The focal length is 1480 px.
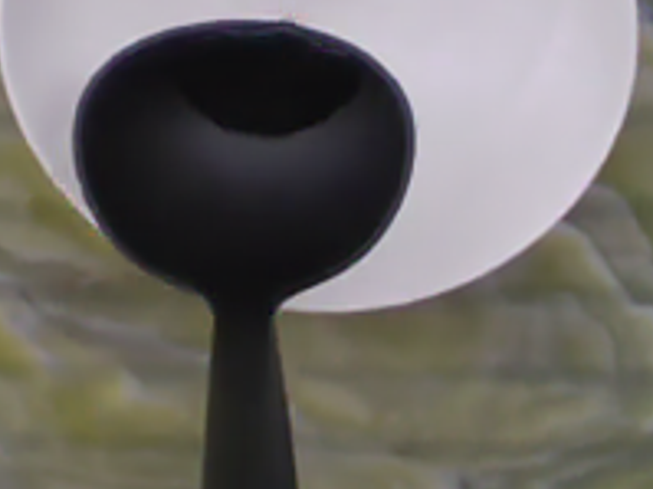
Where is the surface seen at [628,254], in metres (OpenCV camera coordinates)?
(0.112, 0.004, 0.556)

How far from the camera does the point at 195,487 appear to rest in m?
0.64

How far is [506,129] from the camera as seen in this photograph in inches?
18.78

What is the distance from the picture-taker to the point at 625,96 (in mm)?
425

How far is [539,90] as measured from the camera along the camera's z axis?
1.537ft

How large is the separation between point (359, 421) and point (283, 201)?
31.1 centimetres

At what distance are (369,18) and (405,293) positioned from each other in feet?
0.31

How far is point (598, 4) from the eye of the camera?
43.0 centimetres

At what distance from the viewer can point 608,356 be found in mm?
584

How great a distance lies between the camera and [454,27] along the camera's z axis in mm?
484

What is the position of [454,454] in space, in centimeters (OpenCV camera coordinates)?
(5.3, 8.8, 62.2)

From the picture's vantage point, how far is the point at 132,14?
1.556 feet

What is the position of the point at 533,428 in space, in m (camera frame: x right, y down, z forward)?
(0.084, 0.075, 0.610)

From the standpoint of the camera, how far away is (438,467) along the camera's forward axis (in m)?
0.63
